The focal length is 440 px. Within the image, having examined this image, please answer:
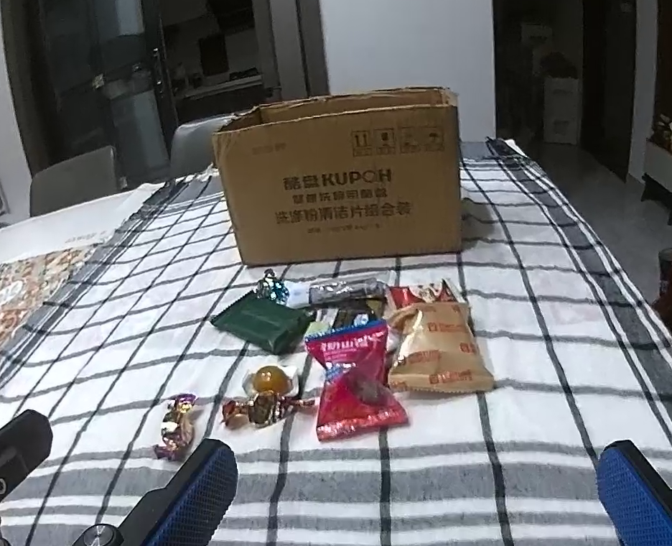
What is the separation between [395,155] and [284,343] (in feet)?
0.630

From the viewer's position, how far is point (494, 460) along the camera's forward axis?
8.83 inches

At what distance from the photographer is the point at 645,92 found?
2.019 metres

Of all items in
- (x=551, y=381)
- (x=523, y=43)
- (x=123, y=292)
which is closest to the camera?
(x=551, y=381)

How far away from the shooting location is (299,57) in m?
1.572

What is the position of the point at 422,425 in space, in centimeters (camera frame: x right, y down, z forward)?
(5.2, 9.5, 26.0)

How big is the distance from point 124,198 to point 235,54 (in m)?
3.303

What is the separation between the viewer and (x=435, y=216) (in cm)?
41.8

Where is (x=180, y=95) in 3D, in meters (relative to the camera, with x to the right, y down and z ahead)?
(-1.404, -1.547, 3.499)

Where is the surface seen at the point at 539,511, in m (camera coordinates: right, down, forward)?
(0.102, 0.125, 0.188)

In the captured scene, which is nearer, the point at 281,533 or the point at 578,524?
the point at 578,524

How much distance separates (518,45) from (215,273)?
3662 mm

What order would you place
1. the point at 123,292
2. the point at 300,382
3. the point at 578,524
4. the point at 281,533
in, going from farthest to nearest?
the point at 123,292, the point at 300,382, the point at 281,533, the point at 578,524

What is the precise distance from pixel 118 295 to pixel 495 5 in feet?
4.876

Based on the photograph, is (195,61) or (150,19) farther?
(195,61)

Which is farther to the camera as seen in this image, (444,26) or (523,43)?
(523,43)

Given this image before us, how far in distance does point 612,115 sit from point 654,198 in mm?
814

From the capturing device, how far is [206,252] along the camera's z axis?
0.550m

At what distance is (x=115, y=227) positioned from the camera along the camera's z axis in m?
0.744

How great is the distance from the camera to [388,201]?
1.372 feet

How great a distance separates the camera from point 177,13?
10.888 ft

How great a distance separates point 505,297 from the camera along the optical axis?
0.359 m

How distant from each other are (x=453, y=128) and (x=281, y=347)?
0.238 metres
